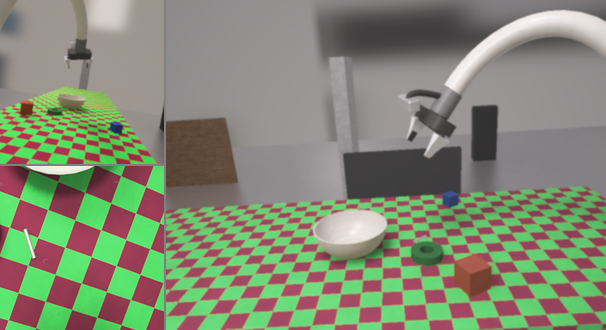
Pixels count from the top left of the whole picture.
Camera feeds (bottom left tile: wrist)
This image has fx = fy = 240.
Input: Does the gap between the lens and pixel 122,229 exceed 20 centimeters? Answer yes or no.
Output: yes
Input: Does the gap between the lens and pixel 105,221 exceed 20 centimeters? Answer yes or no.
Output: yes
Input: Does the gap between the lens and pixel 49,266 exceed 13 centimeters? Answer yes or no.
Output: yes
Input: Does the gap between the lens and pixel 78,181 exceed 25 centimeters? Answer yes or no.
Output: yes
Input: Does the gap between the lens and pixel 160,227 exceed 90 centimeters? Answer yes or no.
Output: no
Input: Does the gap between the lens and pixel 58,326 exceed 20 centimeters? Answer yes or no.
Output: yes
